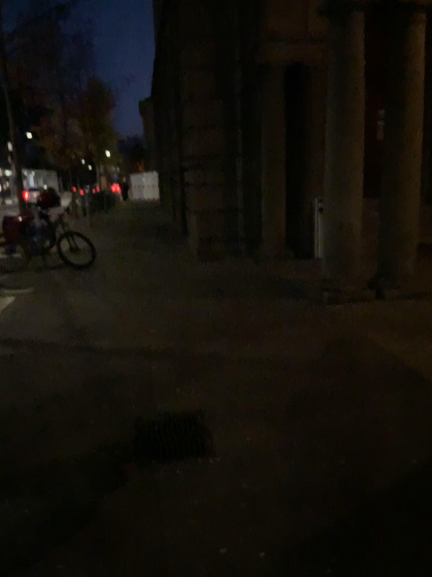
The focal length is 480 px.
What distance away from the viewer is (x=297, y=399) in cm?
328

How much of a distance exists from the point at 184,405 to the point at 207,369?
57 centimetres

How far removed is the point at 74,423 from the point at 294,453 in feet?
4.56

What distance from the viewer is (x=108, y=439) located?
9.48 feet

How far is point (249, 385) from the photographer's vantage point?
354 cm

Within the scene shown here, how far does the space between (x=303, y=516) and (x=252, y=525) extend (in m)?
0.24

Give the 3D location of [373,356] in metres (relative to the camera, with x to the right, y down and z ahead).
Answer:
(1.27, 0.59, 3.88)

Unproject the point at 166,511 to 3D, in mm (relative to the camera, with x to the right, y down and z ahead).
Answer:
(-224, 1057, 2227)

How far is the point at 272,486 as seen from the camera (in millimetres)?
2373

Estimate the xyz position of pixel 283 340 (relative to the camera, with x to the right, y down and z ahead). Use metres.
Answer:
(0.62, 0.53, 4.38)

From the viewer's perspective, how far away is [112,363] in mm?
4012

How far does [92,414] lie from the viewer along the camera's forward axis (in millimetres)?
3178

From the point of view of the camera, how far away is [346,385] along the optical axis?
341 cm

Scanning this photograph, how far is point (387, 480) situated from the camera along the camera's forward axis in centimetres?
236

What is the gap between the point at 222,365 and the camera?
391 cm
